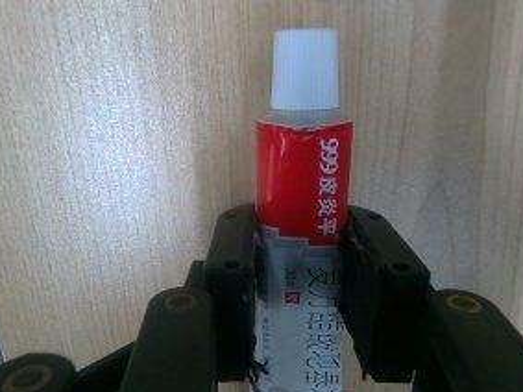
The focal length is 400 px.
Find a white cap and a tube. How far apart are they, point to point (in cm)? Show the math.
White cap: at (307, 71), depth ≈ 6.9 cm
Tube: at (300, 158), depth ≈ 7.3 cm
Difference in the image plane ≈ 1.4 cm
Depth difference = 7.3 − 6.9 = 0.4 cm
Total distance = √(difference in the image plane² + depth difference²) = √(1.4² + 0.4²) = 1.5 cm
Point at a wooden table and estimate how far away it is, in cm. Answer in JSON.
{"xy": [97, 139], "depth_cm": 10.0}
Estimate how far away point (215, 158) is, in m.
0.10
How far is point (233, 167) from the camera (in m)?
0.10
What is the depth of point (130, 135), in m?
0.10
